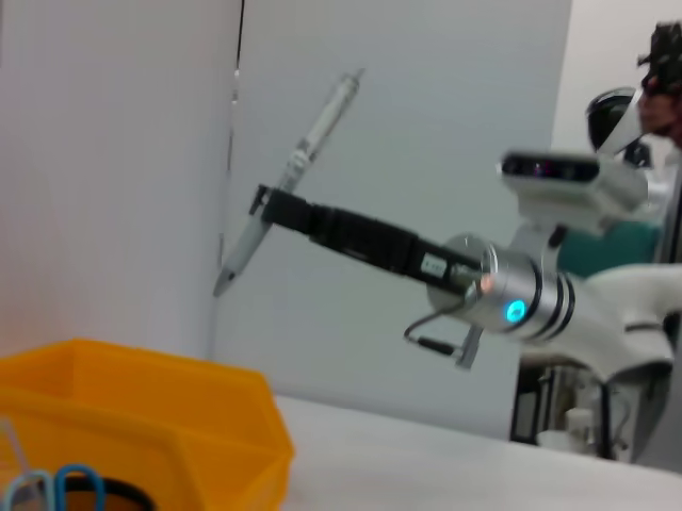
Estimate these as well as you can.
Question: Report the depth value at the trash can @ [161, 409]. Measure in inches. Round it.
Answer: That's 22in.

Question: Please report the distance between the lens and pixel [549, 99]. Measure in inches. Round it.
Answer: It's 30in away.

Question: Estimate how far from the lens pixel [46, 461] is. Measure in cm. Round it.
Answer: Depth: 44cm.

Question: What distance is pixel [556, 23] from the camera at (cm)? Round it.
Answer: Maybe 75cm.

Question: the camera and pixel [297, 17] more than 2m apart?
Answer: No.

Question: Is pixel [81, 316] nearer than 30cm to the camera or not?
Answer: No.

